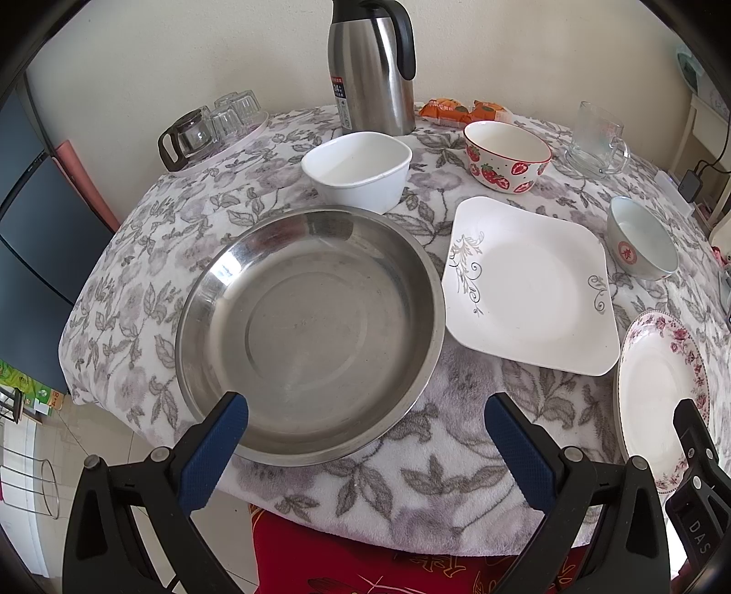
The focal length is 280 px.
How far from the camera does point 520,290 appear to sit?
0.222m

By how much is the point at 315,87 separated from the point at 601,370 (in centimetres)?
71.7

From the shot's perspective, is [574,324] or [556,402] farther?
[574,324]

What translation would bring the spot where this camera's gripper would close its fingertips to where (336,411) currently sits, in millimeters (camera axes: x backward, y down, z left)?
(-70, 38, 21)

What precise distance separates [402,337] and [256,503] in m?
0.180

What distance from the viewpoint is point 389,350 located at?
21.9cm

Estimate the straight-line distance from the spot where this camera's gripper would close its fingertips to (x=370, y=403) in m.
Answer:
0.076

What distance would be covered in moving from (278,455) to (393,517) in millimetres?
89

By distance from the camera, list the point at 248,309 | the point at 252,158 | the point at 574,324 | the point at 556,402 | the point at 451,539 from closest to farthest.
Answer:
the point at 451,539 < the point at 556,402 < the point at 574,324 < the point at 248,309 < the point at 252,158

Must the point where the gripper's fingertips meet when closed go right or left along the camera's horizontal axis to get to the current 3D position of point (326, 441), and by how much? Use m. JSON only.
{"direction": "left", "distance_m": 0.025}

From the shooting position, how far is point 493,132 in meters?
0.291

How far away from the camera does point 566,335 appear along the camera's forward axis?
194 millimetres

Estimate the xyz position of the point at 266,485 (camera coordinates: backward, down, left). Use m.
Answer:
(-0.177, 0.131, 0.075)

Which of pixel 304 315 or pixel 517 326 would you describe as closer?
pixel 517 326

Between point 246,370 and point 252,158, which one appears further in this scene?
point 252,158

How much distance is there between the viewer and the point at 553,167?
0.304m

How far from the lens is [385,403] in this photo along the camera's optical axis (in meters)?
0.189

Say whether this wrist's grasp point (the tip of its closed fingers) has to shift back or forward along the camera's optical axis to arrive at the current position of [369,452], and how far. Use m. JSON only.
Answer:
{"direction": "forward", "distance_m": 0.052}

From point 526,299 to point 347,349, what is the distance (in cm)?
16.1

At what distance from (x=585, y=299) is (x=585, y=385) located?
8.2cm

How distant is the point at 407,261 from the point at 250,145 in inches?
18.19

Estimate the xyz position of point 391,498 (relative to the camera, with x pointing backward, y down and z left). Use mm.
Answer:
(-163, 127, -19)

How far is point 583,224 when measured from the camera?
10.03 inches

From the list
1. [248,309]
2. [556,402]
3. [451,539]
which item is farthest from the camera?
[248,309]

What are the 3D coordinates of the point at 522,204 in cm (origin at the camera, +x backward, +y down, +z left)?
(-27.7, -13.0, -18.8)

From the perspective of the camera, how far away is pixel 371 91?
31.0 cm

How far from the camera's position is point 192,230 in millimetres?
341
